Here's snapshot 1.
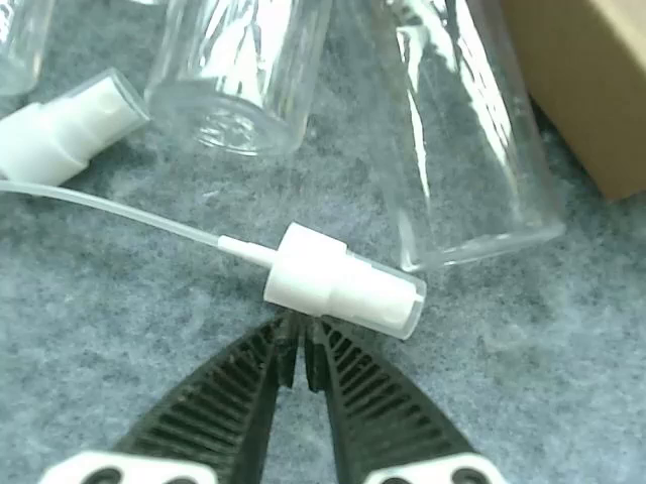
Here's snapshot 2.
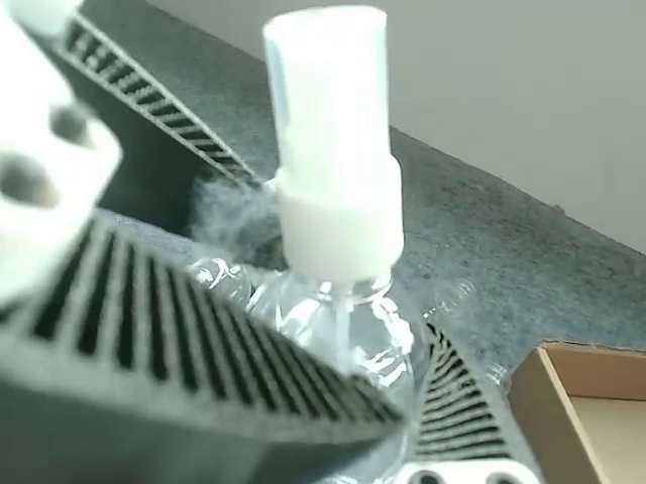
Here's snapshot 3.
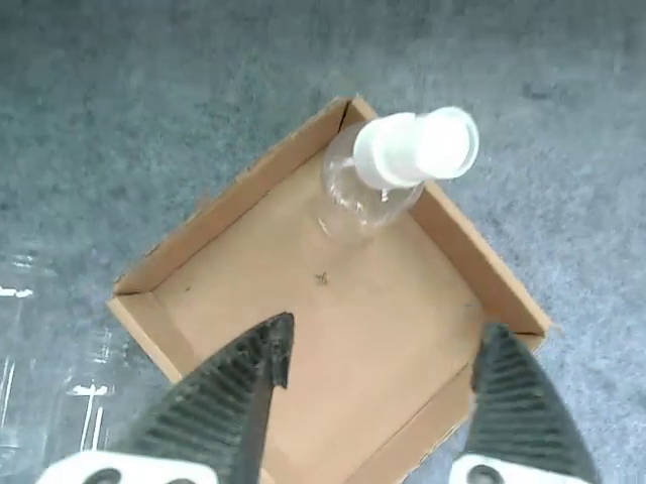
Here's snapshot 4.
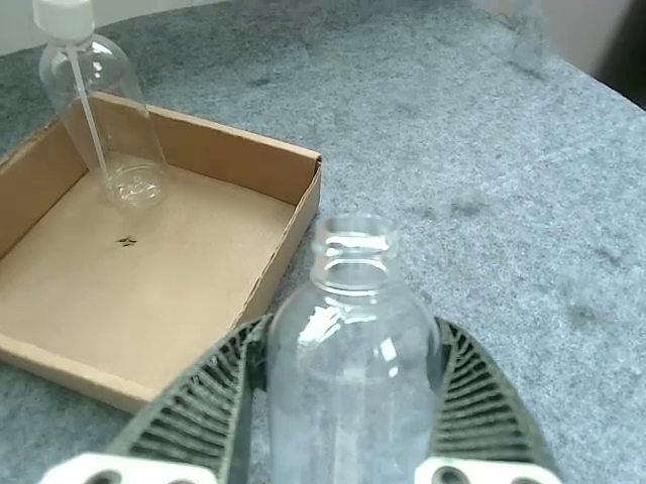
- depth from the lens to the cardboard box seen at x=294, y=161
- Approximately 26.0 cm.
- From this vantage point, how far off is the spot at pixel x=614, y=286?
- Roughly 26.0 cm from the viewpoint.
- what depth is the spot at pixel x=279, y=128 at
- Somewhere near 33.0 cm.
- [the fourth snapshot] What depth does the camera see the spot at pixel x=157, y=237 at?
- 26.5 cm, roughly.
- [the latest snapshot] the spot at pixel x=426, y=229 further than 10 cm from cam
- Yep
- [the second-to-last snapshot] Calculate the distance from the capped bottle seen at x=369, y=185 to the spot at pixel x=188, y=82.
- About 15.4 cm, straight-line.
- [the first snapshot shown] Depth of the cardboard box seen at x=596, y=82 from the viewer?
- 12.5 cm or so.
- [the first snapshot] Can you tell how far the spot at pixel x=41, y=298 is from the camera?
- Roughly 13.8 cm from the viewpoint.
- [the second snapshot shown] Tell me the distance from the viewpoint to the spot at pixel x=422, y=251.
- About 33.3 cm from the camera.
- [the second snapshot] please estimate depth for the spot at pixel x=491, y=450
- That's 7.3 cm.
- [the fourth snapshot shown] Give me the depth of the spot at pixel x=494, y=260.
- About 26.8 cm from the camera.
